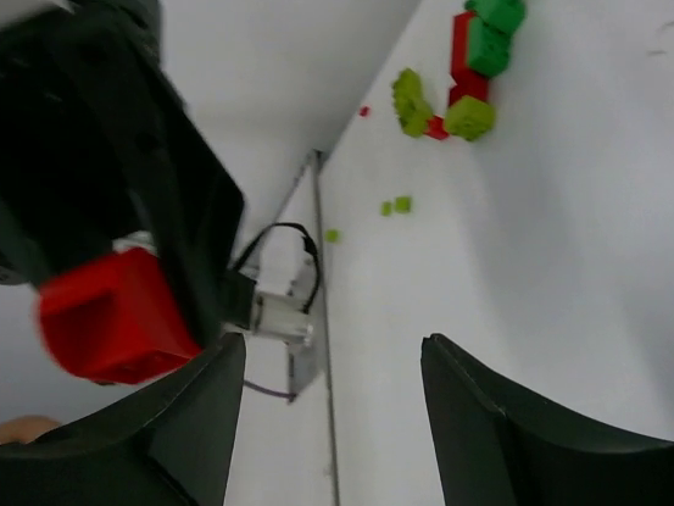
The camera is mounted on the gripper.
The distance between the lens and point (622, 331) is 26.6 cm.
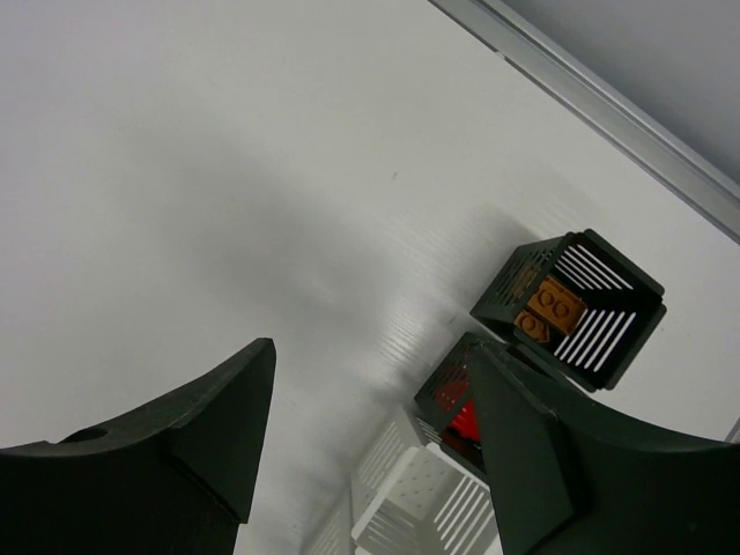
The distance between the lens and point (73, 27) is 37.2 cm.
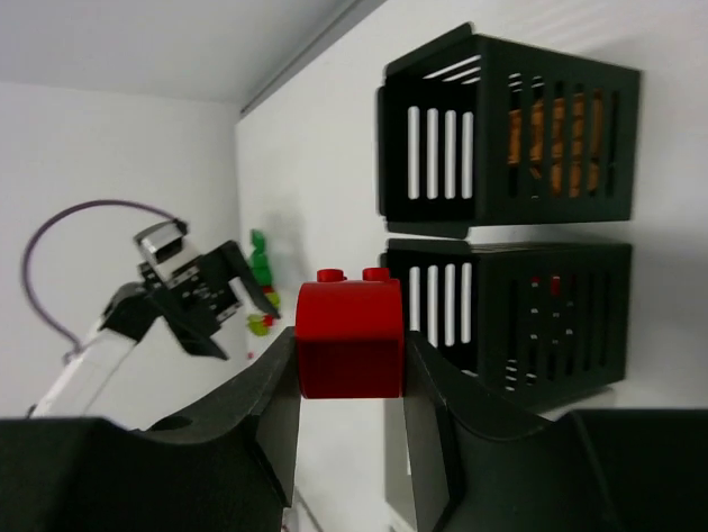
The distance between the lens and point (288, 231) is 72.6 cm.
